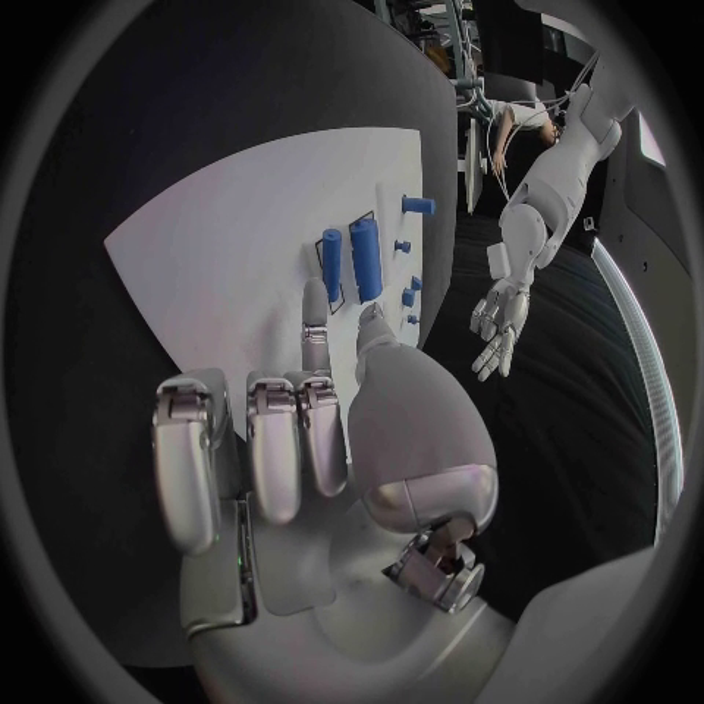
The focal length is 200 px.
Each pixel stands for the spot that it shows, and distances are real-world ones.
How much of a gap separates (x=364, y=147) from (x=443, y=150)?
374 mm

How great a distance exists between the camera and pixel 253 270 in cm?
11.7

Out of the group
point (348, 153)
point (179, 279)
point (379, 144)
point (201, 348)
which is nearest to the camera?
point (179, 279)

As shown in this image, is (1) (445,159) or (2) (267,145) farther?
(1) (445,159)

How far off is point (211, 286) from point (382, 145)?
0.215 m

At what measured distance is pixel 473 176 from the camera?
1.186 m

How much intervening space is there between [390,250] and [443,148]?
0.362 m

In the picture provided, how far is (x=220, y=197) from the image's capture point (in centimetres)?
8.6

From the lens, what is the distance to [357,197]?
173 millimetres

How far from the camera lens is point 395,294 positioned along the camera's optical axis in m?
0.293

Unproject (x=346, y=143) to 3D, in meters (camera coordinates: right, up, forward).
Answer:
(0.000, 0.154, 0.143)

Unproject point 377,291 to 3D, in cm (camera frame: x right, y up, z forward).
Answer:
(3.0, 4.8, 19.1)

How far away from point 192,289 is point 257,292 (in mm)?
44

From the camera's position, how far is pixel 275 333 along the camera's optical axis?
0.146m

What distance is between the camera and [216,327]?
4.20 inches

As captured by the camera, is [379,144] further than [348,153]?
Yes

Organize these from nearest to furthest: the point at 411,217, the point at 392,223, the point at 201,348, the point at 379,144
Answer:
the point at 201,348
the point at 379,144
the point at 392,223
the point at 411,217

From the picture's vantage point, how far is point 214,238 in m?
0.092

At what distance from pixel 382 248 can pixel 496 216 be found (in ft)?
9.038

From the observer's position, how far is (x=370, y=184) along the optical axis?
181mm

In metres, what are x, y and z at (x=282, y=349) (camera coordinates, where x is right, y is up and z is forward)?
(-0.053, 0.002, 0.156)

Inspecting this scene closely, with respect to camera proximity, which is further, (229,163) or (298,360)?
(298,360)

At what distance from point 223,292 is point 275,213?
5.5 centimetres
